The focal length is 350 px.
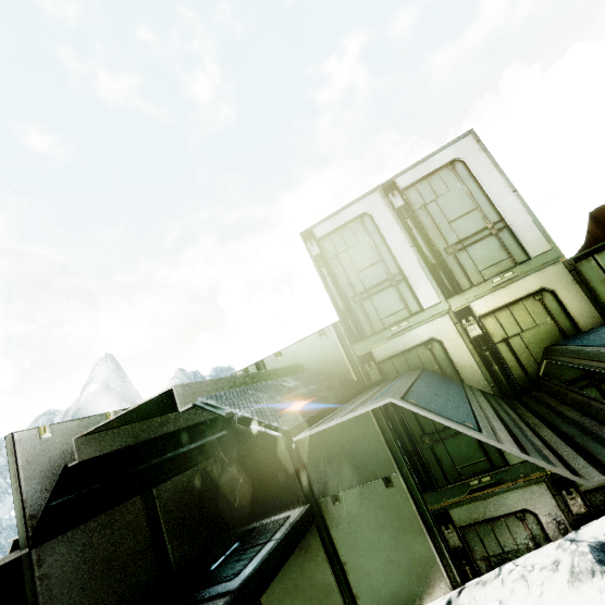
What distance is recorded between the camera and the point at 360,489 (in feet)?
20.0

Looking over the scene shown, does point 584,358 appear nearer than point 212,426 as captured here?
Yes

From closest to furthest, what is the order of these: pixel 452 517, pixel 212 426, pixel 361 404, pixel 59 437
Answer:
pixel 361 404 < pixel 59 437 < pixel 452 517 < pixel 212 426

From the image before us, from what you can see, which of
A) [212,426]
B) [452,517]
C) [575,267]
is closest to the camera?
[575,267]

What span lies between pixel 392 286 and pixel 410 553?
14.1ft

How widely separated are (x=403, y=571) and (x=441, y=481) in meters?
1.56

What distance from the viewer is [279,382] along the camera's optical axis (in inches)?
193

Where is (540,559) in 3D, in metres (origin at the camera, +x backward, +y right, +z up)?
(-4.72, 3.10, -3.35)

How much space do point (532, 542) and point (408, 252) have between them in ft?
15.2

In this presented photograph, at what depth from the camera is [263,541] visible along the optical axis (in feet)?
18.0

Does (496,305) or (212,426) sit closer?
(496,305)

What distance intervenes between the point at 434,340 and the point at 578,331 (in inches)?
78.3

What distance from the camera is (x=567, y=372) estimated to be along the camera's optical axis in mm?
5185

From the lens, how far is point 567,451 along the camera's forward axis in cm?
278

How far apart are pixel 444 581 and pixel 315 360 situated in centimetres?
386

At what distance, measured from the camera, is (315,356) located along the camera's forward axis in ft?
21.8

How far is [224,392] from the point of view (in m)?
3.84

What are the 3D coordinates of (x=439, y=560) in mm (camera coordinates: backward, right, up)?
(-5566, 2105, -3970)

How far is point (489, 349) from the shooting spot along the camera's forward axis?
5605 millimetres

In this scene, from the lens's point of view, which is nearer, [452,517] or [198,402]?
[198,402]

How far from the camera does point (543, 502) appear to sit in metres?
5.14

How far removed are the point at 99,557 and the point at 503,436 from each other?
5128 millimetres

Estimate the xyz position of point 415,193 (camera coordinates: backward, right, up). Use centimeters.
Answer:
(-625, 204, 199)
